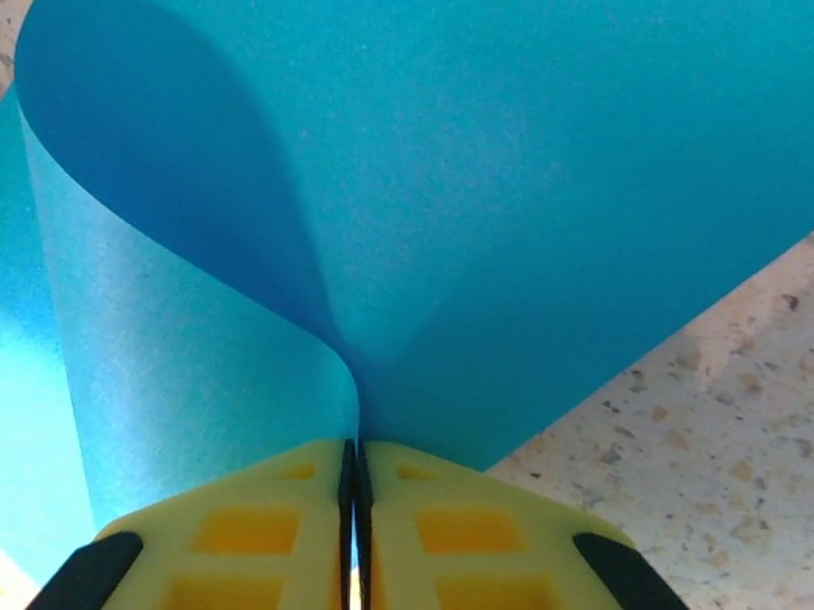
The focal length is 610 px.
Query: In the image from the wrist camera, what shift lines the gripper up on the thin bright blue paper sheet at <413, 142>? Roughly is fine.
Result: In the plane perpendicular to the gripper's axis, the tool must move to align with the thin bright blue paper sheet at <413, 142> by 0.01 meters to the right and 0.05 meters up.
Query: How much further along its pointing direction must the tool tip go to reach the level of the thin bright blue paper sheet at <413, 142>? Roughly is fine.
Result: The gripper's remaining advance to be level with the thin bright blue paper sheet at <413, 142> is 0.01 meters.
